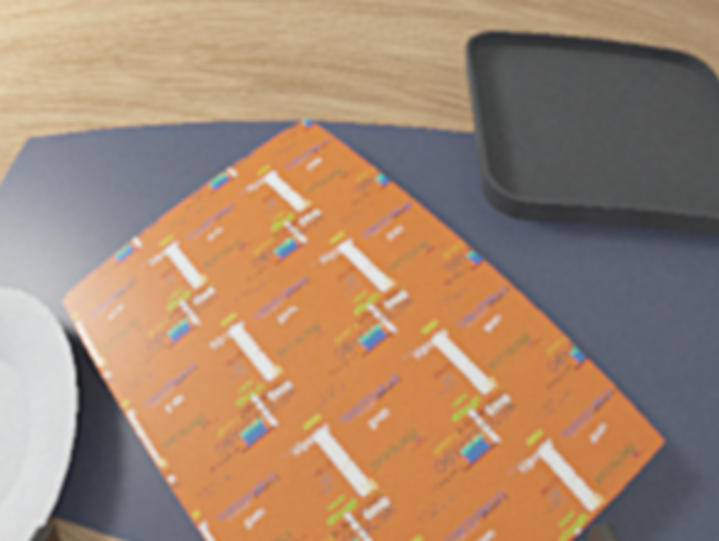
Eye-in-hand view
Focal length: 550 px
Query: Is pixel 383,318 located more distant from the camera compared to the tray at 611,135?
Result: No.
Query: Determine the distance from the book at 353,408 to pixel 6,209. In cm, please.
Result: About 24.2cm, straight-line.
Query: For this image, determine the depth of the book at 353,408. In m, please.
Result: Maybe 0.172m.
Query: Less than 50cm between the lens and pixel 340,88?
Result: Yes.
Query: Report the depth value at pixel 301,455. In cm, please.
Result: Approximately 16.5cm.
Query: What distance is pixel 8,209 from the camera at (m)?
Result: Estimated at 0.273m.
